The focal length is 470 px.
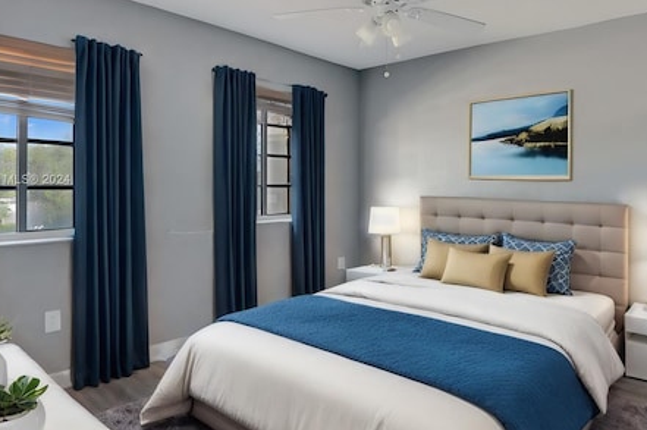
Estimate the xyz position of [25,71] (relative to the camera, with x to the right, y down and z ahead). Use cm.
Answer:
(-185, -91, 298)

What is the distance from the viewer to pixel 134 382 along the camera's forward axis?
11.0 feet

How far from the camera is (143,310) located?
3542mm

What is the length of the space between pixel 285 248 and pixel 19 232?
220cm

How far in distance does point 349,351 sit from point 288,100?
113 inches

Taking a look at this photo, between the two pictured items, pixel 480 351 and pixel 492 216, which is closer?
pixel 480 351

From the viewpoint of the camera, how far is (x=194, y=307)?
392 cm

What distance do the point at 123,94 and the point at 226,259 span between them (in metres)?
1.51

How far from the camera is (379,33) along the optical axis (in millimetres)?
2587

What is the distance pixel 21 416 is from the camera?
1.36 m

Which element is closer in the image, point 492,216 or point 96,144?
point 96,144

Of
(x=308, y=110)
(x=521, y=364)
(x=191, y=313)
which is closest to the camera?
(x=521, y=364)

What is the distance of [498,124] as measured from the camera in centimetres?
411

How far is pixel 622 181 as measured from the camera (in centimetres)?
349

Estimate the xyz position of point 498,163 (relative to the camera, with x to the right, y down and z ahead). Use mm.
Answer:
(1601, -474, 4145)

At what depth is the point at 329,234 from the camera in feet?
16.6

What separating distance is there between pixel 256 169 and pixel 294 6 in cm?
145

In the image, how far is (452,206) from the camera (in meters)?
4.36

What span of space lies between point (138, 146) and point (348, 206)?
2.46 m

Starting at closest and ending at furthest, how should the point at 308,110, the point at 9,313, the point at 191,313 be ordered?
the point at 9,313
the point at 191,313
the point at 308,110

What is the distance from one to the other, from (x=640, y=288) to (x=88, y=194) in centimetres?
404

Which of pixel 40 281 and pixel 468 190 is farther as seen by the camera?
pixel 468 190

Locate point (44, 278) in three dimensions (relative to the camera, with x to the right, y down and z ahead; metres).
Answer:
(-1.78, 0.39, 3.15)
